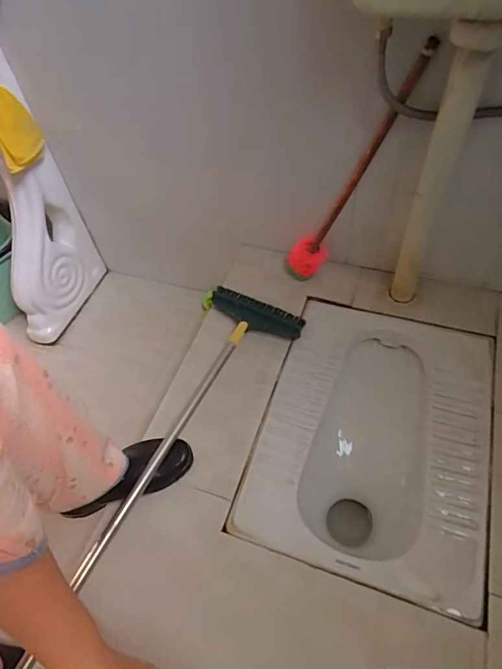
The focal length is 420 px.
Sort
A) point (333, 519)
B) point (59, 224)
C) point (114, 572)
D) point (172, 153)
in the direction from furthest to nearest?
point (59, 224) > point (172, 153) > point (333, 519) > point (114, 572)

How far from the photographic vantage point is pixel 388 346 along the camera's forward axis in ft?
3.08

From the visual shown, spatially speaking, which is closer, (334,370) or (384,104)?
(384,104)

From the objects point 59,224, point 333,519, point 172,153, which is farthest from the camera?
point 59,224

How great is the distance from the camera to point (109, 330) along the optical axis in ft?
4.18

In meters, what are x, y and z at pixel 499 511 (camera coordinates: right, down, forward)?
(0.396, 0.283, 0.677)

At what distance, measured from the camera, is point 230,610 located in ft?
2.10

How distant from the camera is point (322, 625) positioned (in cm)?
62.0

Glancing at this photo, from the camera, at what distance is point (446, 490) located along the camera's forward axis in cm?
71.0

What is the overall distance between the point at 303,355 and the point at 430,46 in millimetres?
565

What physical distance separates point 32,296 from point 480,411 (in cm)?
114.4

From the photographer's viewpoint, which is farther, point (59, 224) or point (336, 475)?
point (59, 224)

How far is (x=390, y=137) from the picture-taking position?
76.1cm

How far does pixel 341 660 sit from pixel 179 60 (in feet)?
3.46

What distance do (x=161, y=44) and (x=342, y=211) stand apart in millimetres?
474

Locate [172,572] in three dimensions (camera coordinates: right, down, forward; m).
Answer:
(-0.122, 0.372, 0.664)

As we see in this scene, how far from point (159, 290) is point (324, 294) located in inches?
22.97

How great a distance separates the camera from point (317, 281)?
1.02 m

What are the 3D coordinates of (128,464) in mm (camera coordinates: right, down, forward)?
(-203, 215, 701)

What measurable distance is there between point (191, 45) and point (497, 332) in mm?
823

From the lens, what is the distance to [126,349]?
1.22 m

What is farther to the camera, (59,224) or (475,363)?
(59,224)

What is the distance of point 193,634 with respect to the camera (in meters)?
0.63
